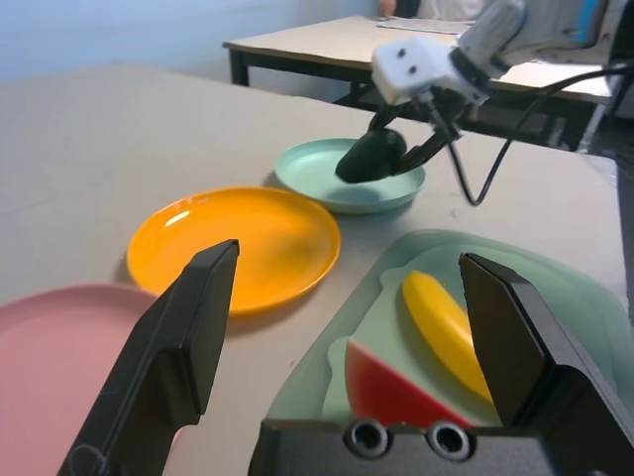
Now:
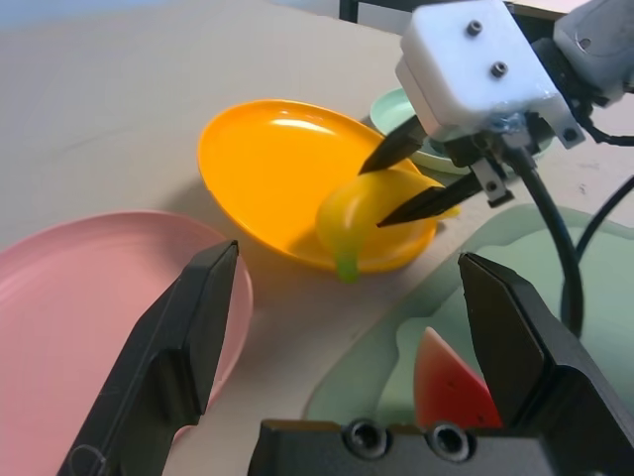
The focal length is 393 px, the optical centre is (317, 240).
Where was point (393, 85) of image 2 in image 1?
[291, 143]
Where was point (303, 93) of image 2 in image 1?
[211, 157]
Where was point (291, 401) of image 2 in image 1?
[247, 430]
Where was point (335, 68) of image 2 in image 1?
[236, 132]
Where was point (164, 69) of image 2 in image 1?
[66, 146]
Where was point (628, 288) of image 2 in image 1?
hidden
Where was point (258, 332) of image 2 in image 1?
hidden
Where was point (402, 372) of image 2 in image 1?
[337, 384]
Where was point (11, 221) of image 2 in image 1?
out of view
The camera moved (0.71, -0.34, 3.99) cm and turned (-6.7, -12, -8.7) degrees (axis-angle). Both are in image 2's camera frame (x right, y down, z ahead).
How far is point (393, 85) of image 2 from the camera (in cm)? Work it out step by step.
In image 1: (291, 143)
Lens distortion: small
Without the rotation = (291, 143) rotated by (6.7, 12, 8.7) degrees = (394, 94)
Parallax in y = 94 - 85 = 9 px, too small to triangulate
Estimated depth ≈ 48.3 cm
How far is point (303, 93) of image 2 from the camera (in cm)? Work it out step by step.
In image 1: (211, 157)
Lens distortion: small
Without the rotation = (211, 157) rotated by (6.7, 12, 8.7) degrees = (311, 102)
Parallax in y = 102 - 93 = 9 px, too small to triangulate
Estimated depth ≈ 47.2 cm
